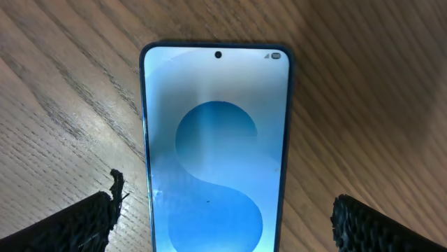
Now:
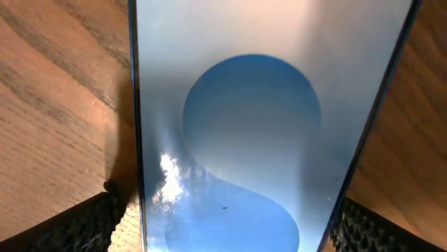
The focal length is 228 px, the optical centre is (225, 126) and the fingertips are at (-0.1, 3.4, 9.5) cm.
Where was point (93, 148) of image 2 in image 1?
[96, 158]
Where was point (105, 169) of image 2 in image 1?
[101, 175]
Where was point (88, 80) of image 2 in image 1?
[104, 113]
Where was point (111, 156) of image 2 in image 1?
[108, 166]
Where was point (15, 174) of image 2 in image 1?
[26, 175]
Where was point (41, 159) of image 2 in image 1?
[53, 164]
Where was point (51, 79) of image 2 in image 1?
[78, 109]
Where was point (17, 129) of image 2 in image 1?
[41, 141]
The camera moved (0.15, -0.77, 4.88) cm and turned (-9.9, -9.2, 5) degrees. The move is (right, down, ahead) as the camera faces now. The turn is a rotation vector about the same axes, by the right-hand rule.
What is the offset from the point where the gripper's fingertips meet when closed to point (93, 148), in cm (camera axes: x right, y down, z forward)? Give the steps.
In image 1: (96, 158)
Lens distortion: small
With the camera's turn undone = (96, 158) rotated by (9.9, 9.2, -5) degrees = (143, 126)
Disparity in x = 143 - 93 = 50 px
Pixels from centre = 143 - 225 = -82 px
Depth = (focal length * move right - pixels from centre * move ahead) / disparity = (228 * 0.15 - (-82) * 4.88) / 50 = (34.2 - (-400.16)) / 50 = 434.36 / 50 = 8.7 cm
Right of the camera = (x - centre x) * depth / focal length = (93 - 225) * 8.7 / 228 = -5.0 cm
Down from the camera = (y - centre y) * depth / focal length = (148 - 126) * 8.7 / 228 = 0.8 cm
Offset = (right, down, depth) - fingertips = (-5.0, 0.8, 8.7) - (-0.1, 3.4, 9.5) = (-4.9, -2.6, -0.8) cm
Would the fingertips close on that exact spot? no
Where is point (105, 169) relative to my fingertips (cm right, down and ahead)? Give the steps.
In image 1: (101, 175)
Lens distortion: small
With the camera's turn undone = (101, 175) rotated by (9.9, 9.2, -5) degrees = (150, 141)
Disparity in x = 150 - 105 = 45 px
Pixels from centre = 150 - 225 = -75 px
Depth = (focal length * move right - pixels from centre * move ahead) / disparity = (228 * 0.15 - (-75) * 4.88) / 45 = (34.2 - (-366)) / 45 = 400.2 / 45 = 8.9 cm
Right of the camera = (x - centre x) * depth / focal length = (105 - 225) * 8.9 / 228 = -4.7 cm
Down from the camera = (y - centre y) * depth / focal length = (169 - 126) * 8.9 / 228 = 1.7 cm
Offset = (right, down, depth) - fingertips = (-4.7, 1.7, 8.9) - (-0.1, 3.4, 9.5) = (-4.6, -1.7, -0.6) cm
Would the fingertips close on that exact spot? maybe
